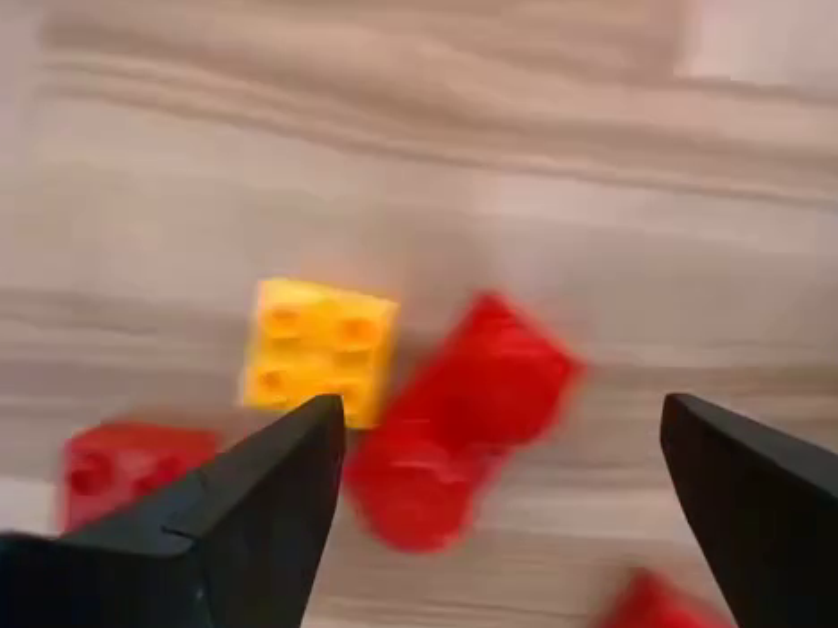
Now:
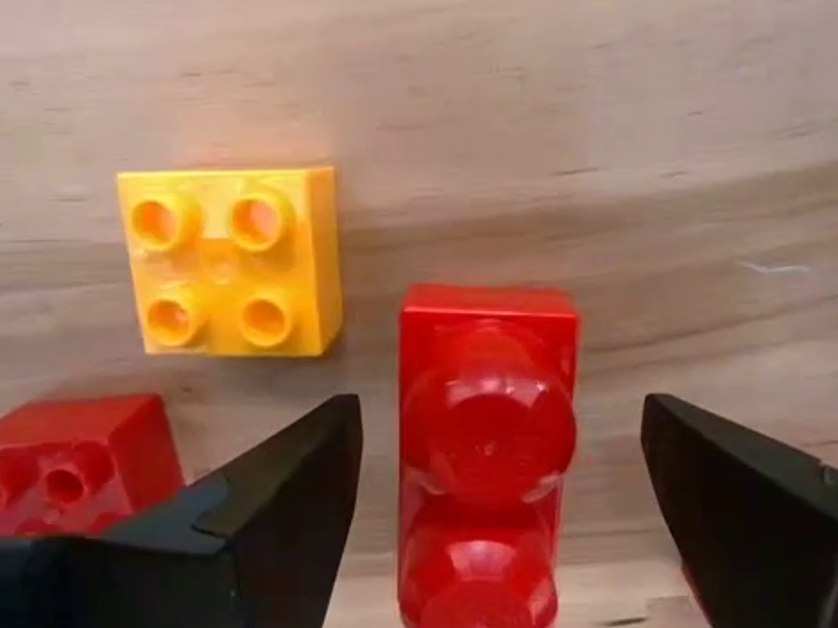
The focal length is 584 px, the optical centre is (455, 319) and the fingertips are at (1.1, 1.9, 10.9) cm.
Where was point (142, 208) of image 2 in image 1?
[277, 308]
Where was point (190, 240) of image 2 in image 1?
[301, 336]
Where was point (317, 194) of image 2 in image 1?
[388, 321]
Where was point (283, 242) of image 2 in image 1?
[362, 349]
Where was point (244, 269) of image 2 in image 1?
[330, 361]
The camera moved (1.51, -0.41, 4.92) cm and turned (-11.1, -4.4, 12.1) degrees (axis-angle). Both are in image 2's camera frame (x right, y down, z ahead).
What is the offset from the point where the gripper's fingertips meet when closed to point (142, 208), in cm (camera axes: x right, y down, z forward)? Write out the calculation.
Match in image 1: (277, 308)
Lens distortion: small
Corrected for the turn = (277, 308) rotated by (11.1, 4.4, -12.1) degrees = (312, 228)
Parallax in x = 312 − 142 = 170 px
Pixels from centre = 312 − 455 = -143 px
Depth = (focal length × move right − pixels from centre × move ahead) / parallax = (584 × 1.51 − (-143) × 4.92) / 170 = (881.84 − (-703.56)) / 170 = 1585.4 / 170 = 9.3 cm
Right of the camera = (x − centre x) × depth / focal length = (142 − 455) × 9.3 / 584 = -5.0 cm
Down from the camera = (y − centre y) × depth / focal length = (208 − 319) × 9.3 / 584 = -1.8 cm
Offset = (right, down, depth) − fingertips = (-5.0, -1.8, 9.3) − (1.1, 1.9, 10.9) = (-6.1, -3.7, -1.6) cm
Between the fingers? no
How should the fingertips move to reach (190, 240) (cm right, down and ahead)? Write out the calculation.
Match in image 1: (301, 336)
Lens distortion: small
Corrected for the turn = (301, 336) rotated by (11.1, 4.4, -12.1) degrees = (342, 251)
Parallax in x = 342 − 190 = 152 px
Pixels from centre = 342 − 455 = -113 px
Depth = (focal length × move right − pixels from centre × move ahead) / parallax = (584 × 1.51 − (-113) × 4.92) / 152 = (881.84 − (-555.96)) / 152 = 1437.8 / 152 = 9.5 cm
Right of the camera = (x − centre x) × depth / focal length = (190 − 455) × 9.5 / 584 = -4.3 cm
Down from the camera = (y − centre y) × depth / focal length = (240 − 319) × 9.5 / 584 = -1.3 cm
Offset = (right, down, depth) − fingertips = (-4.3, -1.3, 9.5) − (1.1, 1.9, 10.9) = (-5.4, -3.2, -1.4) cm
Between the fingers? no
